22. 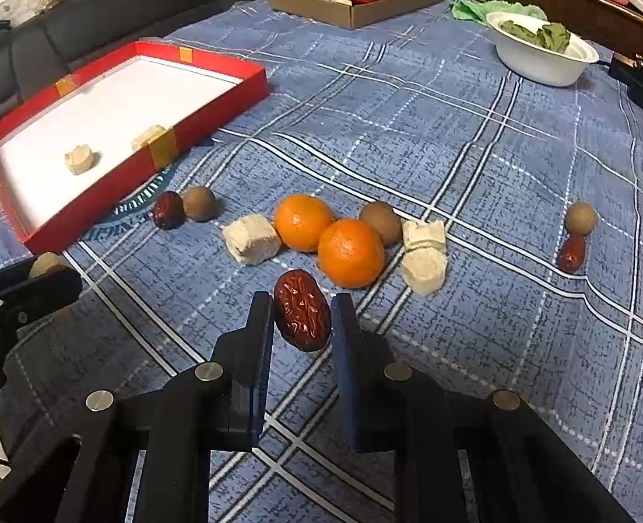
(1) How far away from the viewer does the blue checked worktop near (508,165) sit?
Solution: 0.235 m.
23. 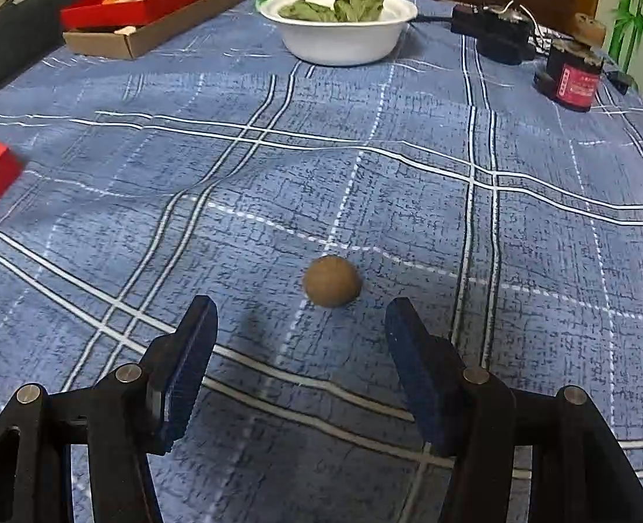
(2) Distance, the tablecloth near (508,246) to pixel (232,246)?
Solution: 0.144 m.
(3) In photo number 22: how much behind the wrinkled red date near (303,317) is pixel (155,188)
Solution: 0.120 m.
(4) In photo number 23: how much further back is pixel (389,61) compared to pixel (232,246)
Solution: 0.118 m.
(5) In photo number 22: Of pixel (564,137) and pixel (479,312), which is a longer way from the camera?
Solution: Pixel (564,137).
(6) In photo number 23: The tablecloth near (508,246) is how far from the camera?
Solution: 0.170 m.
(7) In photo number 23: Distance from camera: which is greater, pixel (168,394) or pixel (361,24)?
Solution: Pixel (361,24).
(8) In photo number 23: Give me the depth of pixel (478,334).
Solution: 0.146 m.
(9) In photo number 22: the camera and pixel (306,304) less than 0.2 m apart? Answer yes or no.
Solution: Yes.
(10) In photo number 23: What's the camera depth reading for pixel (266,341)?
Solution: 0.148 m.
